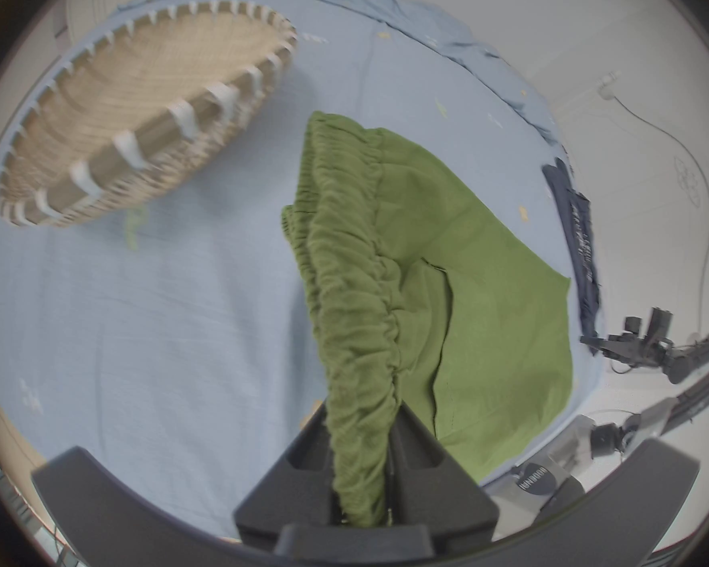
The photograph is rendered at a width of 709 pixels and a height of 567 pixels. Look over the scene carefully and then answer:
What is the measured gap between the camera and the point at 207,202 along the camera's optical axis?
0.432 ft

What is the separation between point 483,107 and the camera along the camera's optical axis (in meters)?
0.329

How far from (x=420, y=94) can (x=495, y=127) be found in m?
0.222

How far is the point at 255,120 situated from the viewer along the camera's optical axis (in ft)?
0.492

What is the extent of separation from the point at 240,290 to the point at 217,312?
0.022 m

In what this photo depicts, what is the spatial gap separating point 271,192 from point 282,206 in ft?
0.049

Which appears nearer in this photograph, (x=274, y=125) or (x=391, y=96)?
(x=274, y=125)

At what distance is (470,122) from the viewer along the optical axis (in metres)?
0.284

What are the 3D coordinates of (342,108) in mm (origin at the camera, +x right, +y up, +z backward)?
(-15, 192, -186)

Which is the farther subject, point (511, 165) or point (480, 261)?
point (511, 165)

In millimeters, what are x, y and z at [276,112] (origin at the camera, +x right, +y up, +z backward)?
(-77, 165, -158)

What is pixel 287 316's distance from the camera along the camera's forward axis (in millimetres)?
143

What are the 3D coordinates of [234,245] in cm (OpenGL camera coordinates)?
(-8.6, 2.7, -13.7)

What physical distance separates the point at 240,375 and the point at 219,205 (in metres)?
0.124

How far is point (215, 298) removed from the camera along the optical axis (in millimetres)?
128

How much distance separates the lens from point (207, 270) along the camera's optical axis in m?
0.128

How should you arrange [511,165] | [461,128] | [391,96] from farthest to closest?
[511,165]
[461,128]
[391,96]

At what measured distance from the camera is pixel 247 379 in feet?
0.419

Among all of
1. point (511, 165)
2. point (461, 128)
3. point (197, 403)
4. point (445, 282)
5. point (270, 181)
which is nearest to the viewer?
point (197, 403)

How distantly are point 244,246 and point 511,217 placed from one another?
365 mm

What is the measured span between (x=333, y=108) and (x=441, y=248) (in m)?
0.187

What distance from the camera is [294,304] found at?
0.481 ft

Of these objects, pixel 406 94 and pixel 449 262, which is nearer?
pixel 449 262
